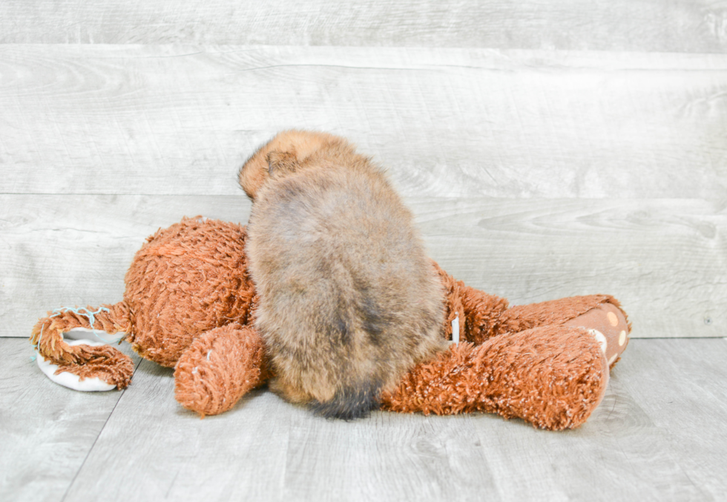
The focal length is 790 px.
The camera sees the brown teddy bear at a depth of 57.5 cm.
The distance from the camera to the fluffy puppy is 54.2 cm.
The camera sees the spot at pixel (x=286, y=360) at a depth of 56.9 cm.
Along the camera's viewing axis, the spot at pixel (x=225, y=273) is 61.2 cm out.
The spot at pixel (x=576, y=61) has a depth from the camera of 72.4 cm.
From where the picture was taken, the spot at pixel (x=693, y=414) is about 61.8 cm away.
